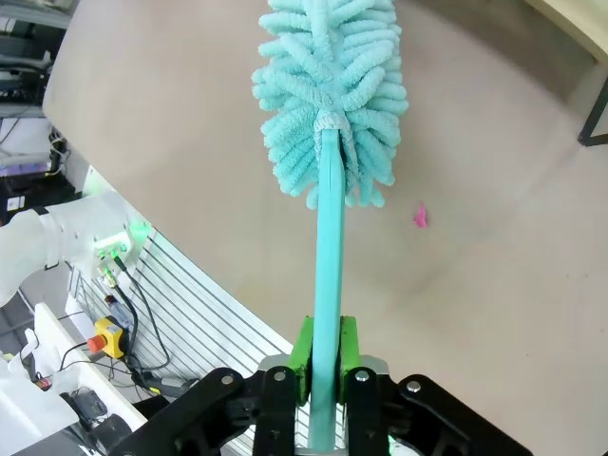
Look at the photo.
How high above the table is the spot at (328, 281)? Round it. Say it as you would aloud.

Twenty-five centimetres

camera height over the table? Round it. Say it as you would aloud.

Thirty-five centimetres

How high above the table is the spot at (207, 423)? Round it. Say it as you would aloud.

Twenty-nine centimetres

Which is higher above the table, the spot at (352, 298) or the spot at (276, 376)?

The spot at (276, 376)

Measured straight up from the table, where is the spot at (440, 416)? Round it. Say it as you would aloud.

Twenty-eight centimetres

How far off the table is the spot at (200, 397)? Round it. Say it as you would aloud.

Twenty-nine centimetres

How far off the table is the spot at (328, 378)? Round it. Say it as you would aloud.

Twenty-six centimetres

